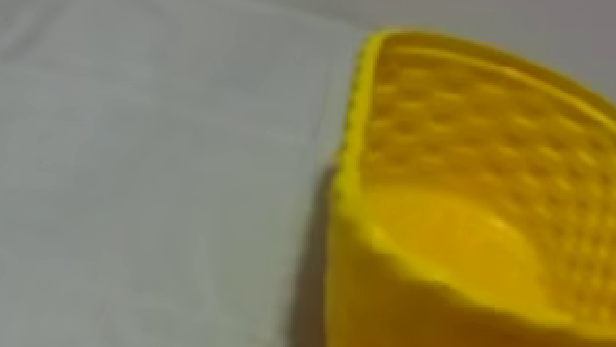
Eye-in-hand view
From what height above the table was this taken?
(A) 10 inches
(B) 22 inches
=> A
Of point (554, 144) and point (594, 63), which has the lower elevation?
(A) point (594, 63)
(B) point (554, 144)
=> A
